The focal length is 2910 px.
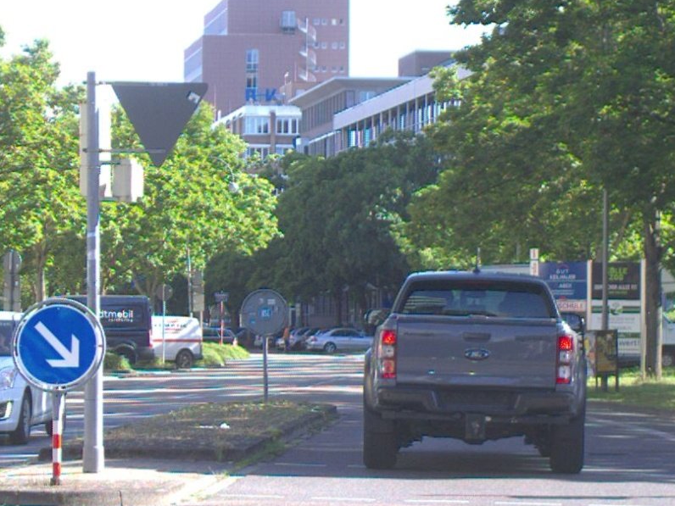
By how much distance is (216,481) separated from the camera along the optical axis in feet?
78.8

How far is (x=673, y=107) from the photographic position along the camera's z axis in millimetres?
48461

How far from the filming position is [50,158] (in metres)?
74.7

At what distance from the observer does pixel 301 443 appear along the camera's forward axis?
30230 mm
